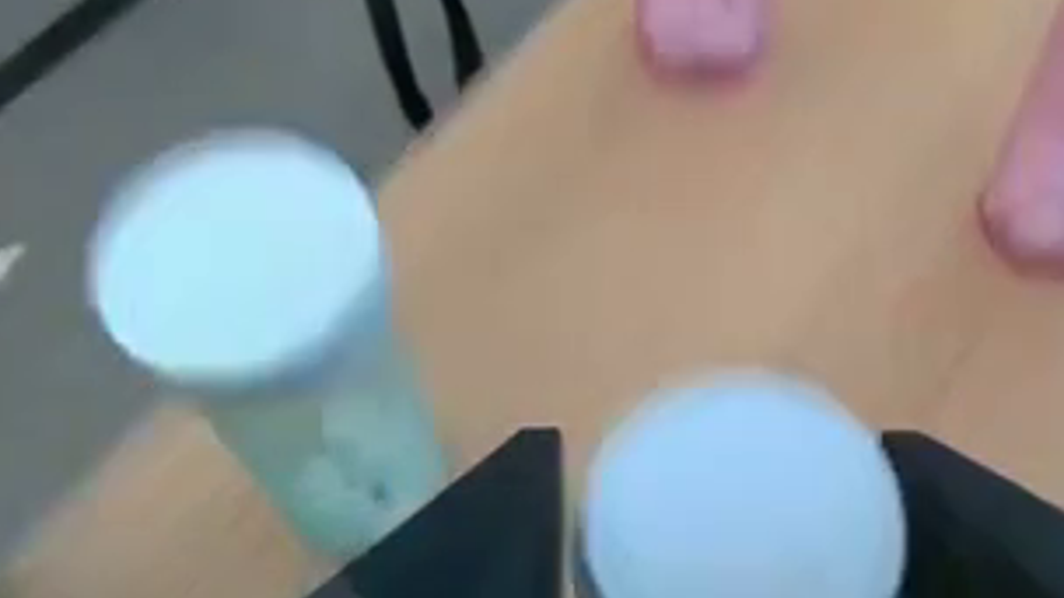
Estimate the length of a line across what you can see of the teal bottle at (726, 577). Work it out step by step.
Real size ≈ 2.6 cm
Opposite edges: (579, 577), (901, 577)
Size in pixels = 901 - 579 = 322 px
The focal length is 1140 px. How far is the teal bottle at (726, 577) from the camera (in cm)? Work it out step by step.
Distance = focal length * real size / size in pixels = 1140 * 2.6 / 322 = 9.2 cm
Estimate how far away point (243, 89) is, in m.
1.483
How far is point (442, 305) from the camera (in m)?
0.173
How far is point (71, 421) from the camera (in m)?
1.258
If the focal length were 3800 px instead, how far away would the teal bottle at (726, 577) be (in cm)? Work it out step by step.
Distance = focal length * real size / size in pixels = 3800 * 2.6 / 322 = 30.7 cm
